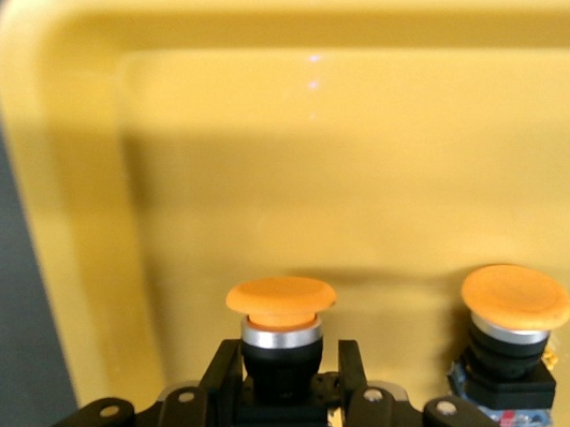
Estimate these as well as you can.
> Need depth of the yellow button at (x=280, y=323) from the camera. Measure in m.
0.137 m
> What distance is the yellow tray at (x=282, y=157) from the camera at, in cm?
16.3 cm
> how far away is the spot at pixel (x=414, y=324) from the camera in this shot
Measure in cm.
18.4 cm
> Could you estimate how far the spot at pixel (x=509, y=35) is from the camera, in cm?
13.4 cm
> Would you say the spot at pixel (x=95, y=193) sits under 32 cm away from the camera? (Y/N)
Y
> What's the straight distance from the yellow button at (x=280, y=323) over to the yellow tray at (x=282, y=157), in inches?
2.5 in
